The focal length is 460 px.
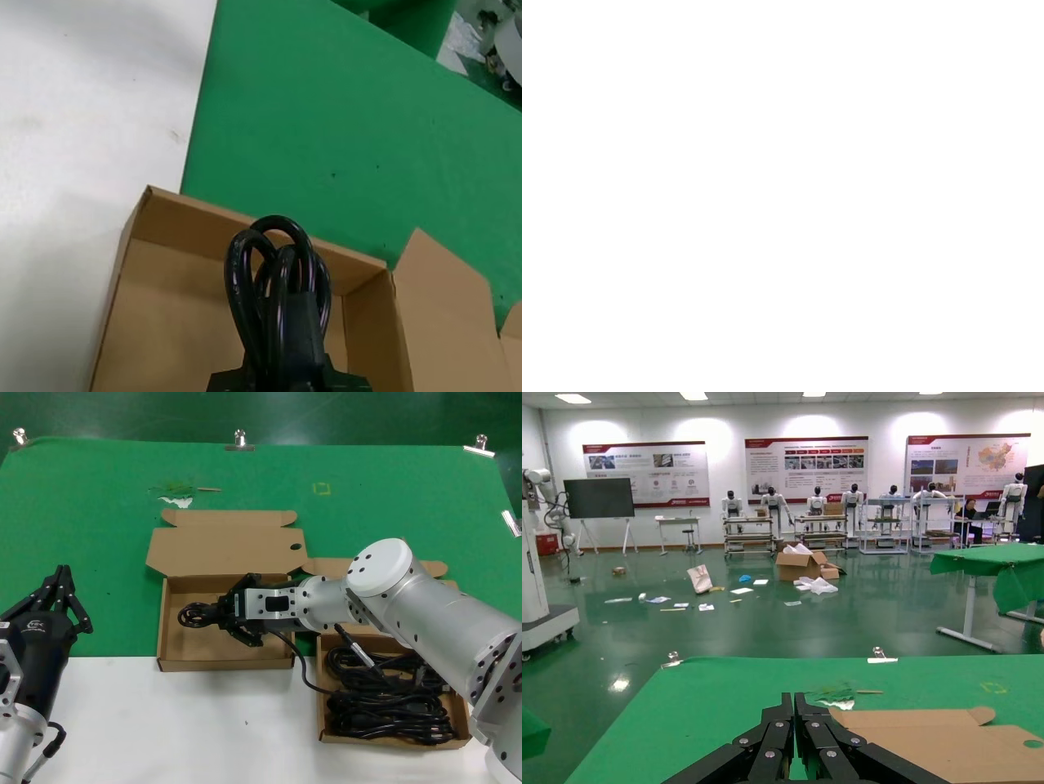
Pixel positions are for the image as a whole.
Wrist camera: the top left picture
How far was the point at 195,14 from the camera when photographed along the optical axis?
0.463 m

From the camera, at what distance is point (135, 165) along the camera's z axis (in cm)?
32.9

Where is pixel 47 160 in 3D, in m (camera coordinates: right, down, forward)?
(-0.138, -0.023, 0.299)

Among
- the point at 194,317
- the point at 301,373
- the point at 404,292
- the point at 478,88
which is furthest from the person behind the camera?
the point at 478,88

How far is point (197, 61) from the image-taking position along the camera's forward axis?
1.396 feet

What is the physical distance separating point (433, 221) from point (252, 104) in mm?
220

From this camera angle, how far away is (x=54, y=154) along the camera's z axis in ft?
0.993

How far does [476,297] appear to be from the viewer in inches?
15.74

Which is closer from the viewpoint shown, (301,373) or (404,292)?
(301,373)

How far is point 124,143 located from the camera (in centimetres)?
33.5

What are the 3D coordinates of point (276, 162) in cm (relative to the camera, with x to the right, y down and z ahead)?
(1.3, -2.9, 40.4)

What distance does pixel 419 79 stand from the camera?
0.625 metres

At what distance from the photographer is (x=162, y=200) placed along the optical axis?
26.5 centimetres

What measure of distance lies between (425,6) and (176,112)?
990 millimetres

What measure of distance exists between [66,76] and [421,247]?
29.9 cm

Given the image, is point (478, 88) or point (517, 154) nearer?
point (517, 154)

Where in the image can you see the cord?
[278,293]

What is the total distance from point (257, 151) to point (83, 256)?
177 mm
